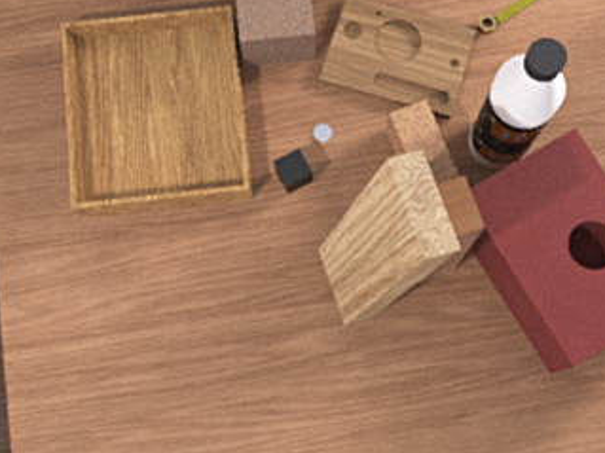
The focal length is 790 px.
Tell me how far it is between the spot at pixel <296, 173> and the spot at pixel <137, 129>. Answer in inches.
approx. 6.4 inches

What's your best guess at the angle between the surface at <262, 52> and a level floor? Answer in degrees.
approx. 90°

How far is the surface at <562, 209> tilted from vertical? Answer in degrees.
approx. 90°

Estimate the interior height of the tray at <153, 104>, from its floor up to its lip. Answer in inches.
approx. 1.0 inches

